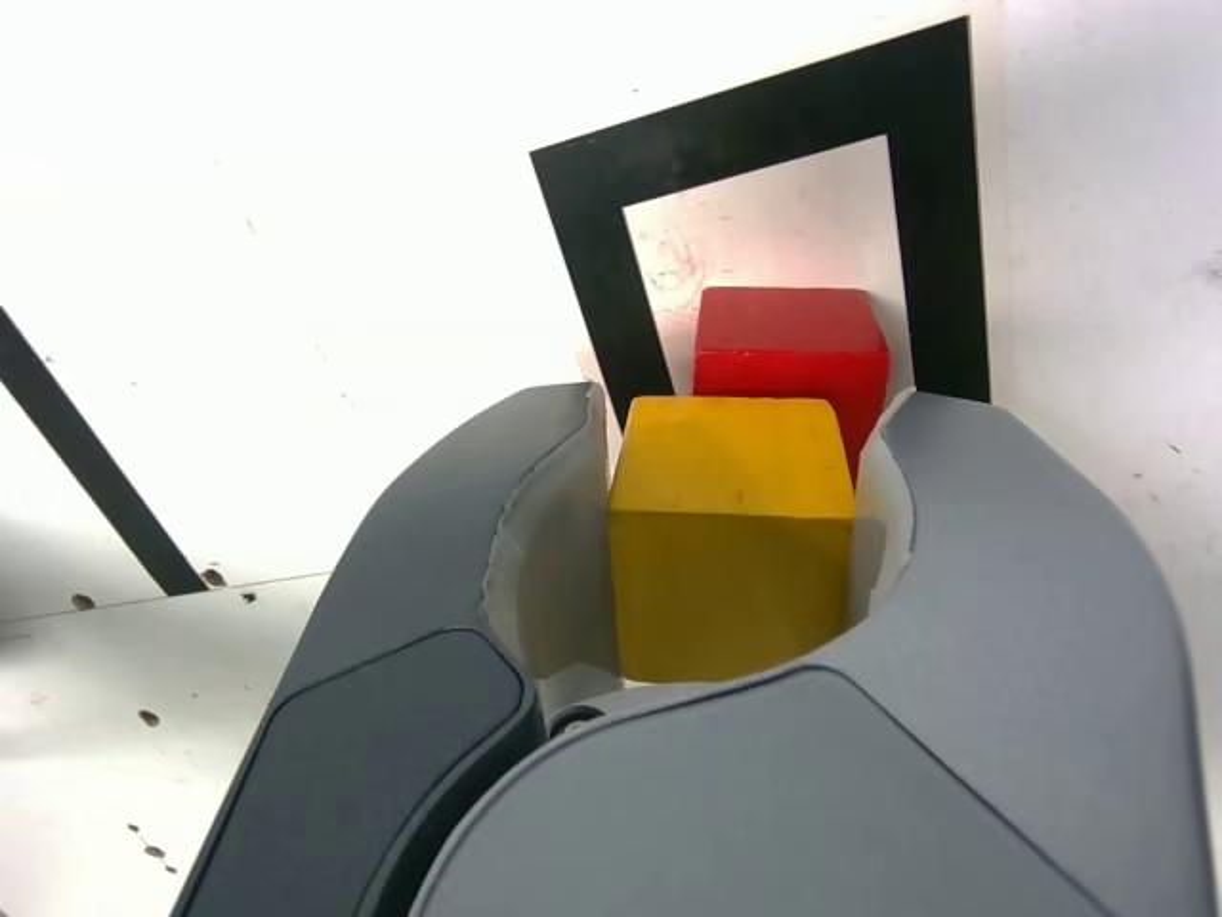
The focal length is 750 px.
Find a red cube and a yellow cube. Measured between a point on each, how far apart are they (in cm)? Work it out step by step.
Red cube: at (795, 354), depth: about 15.0 cm
Yellow cube: at (732, 535), depth: about 11.9 cm
Difference across the image: about 3.8 cm
Depth difference = 15.0 - 11.9 = 3.1 cm
Straight-line distance = sqrt(difference across the image^2 + depth difference^2) = sqrt(3.8^2 + 3.1^2) = 4.9 cm
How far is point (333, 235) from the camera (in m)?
0.19
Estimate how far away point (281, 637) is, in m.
0.28
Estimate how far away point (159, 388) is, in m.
0.23
